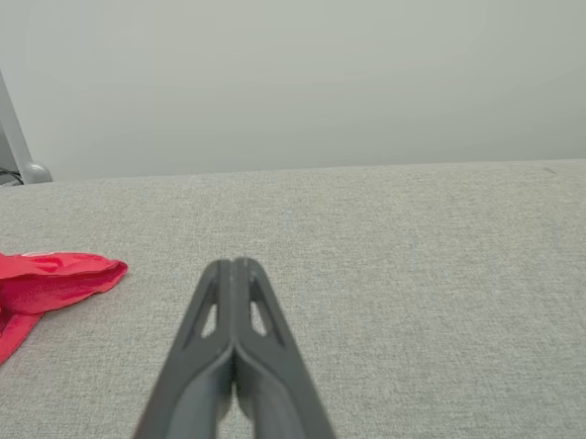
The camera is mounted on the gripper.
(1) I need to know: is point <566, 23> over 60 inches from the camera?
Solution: no
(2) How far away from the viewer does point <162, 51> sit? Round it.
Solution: 24 inches
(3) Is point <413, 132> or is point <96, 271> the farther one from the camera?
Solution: point <413, 132>
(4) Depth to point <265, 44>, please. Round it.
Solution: 24 inches
